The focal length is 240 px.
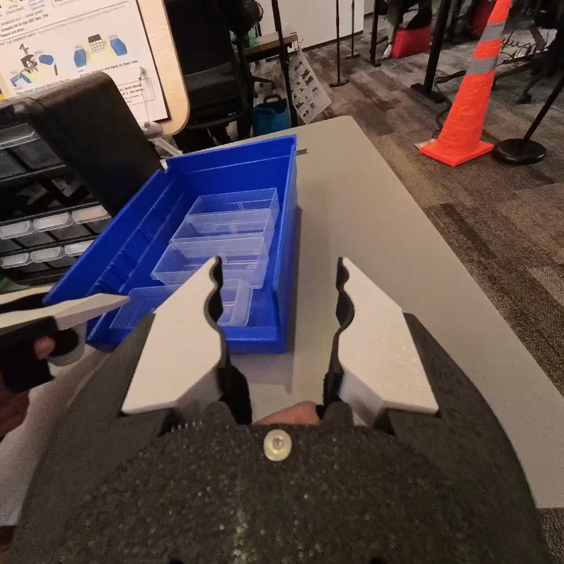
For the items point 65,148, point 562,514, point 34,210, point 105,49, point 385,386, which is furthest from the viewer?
point 562,514

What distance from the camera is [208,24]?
4.193ft

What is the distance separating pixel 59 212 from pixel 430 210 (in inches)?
57.49

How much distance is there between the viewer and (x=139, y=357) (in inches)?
2.88

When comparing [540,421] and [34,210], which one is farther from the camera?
[34,210]

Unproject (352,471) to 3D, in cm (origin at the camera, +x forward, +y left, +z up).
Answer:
(4.6, -1.4, -3.7)

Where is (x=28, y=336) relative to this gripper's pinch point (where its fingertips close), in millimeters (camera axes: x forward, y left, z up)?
(23, 187, -56)

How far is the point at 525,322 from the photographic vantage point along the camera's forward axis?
31.93 inches

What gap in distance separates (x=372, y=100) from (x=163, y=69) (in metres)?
2.773

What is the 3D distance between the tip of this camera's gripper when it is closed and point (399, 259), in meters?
0.198

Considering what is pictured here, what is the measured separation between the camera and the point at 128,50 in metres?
0.404

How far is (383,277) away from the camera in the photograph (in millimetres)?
276

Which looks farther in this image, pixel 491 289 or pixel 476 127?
pixel 476 127

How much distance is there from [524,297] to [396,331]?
115.5 centimetres

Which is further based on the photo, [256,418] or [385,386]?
[256,418]

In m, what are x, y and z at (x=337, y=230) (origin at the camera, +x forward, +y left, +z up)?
(0.343, -0.080, 0.074)

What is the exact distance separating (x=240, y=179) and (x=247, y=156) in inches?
1.52

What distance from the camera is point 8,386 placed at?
0.596ft

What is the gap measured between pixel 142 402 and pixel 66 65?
2.113ft

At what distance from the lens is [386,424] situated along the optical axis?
0.199 feet

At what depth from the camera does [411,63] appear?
303.4 cm

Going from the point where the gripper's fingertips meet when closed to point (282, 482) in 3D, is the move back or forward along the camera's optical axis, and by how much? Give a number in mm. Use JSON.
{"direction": "back", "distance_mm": 108}

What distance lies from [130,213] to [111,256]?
0.066 meters

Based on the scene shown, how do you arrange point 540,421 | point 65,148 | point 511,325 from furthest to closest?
point 511,325 → point 65,148 → point 540,421

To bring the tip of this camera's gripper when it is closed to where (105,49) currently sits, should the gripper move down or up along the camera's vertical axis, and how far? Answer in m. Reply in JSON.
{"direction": "up", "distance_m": 0.383}

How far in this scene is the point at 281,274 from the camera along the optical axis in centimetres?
19.2

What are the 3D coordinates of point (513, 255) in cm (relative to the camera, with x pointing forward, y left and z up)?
(98.6, -96.4, 11.2)
